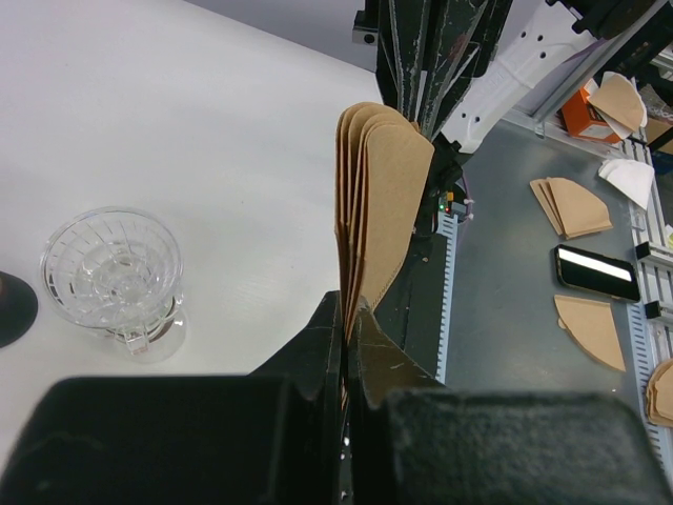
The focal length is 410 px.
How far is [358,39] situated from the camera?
0.232 meters

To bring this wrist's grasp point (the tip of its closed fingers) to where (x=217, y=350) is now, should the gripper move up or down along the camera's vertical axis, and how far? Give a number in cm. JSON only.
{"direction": "down", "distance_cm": 10.5}

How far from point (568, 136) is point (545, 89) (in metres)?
0.126

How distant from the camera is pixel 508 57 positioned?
1.623ft

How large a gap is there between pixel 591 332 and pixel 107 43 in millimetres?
940

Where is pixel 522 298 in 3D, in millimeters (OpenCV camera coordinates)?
(299, 75, 678)

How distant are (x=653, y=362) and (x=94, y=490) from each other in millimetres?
878

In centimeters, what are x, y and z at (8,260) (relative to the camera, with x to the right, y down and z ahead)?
(-41.1, 0.9, 50.2)

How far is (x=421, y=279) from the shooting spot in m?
0.641

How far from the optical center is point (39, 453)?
31 mm

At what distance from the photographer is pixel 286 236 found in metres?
0.617

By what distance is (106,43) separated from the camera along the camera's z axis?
0.677m

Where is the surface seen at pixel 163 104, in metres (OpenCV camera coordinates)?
(-0.287, -0.239, 0.656)

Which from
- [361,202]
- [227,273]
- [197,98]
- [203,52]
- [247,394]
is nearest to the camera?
[247,394]

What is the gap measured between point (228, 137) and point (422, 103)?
1.766 ft

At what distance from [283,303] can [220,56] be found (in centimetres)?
47.1

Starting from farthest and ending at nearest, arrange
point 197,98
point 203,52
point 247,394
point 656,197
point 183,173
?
1. point 656,197
2. point 203,52
3. point 197,98
4. point 183,173
5. point 247,394

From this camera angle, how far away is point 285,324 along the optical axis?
22.09 inches

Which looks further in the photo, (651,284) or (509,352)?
(651,284)

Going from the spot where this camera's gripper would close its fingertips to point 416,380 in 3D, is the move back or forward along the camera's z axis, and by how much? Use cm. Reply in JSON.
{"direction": "back", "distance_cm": 11.5}

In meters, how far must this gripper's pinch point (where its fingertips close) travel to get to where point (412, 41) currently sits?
0.122

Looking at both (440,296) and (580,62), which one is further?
(580,62)

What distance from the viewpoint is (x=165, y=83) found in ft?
2.213

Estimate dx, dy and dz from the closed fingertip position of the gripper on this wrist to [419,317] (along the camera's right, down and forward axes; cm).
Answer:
(11.4, 7.6, 46.4)

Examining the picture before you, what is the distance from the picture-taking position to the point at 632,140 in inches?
37.42

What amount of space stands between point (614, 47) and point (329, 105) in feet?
1.702
